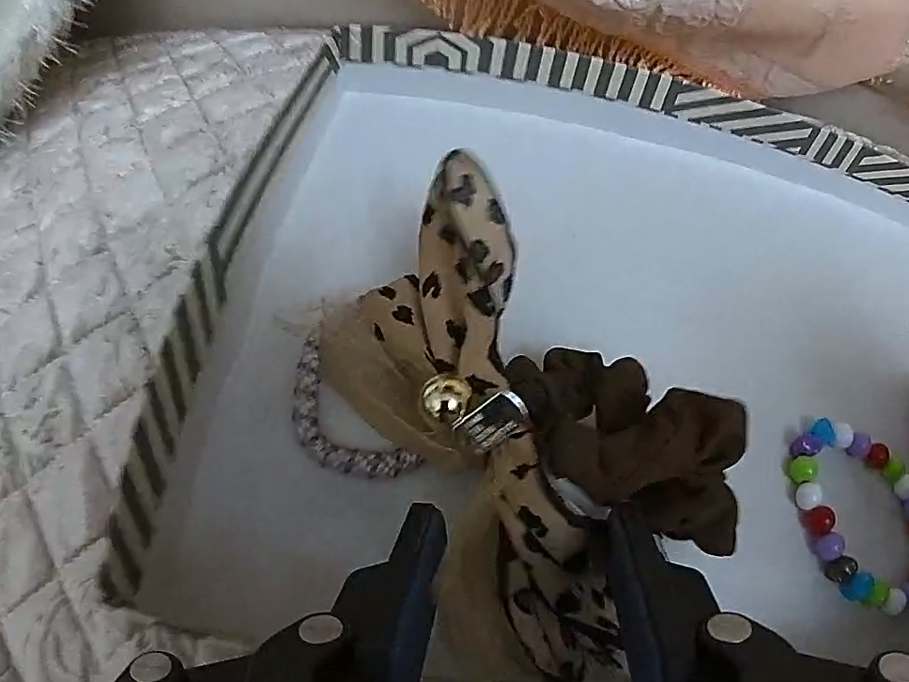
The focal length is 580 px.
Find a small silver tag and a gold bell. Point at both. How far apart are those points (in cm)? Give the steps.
Small silver tag: pixel (499, 416), depth: about 13.8 cm
Gold bell: pixel (446, 395), depth: about 13.9 cm
Offset in the image plane: about 1.4 cm
Depth offset = 13.9 - 13.8 = 0.1 cm
Total distance = sqrt(offset in the image plane^2 + depth offset^2) = sqrt(1.4^2 + 0.1^2) = 1.4 cm
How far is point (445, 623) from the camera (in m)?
0.137
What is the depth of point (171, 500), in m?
0.128
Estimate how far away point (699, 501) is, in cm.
13.5
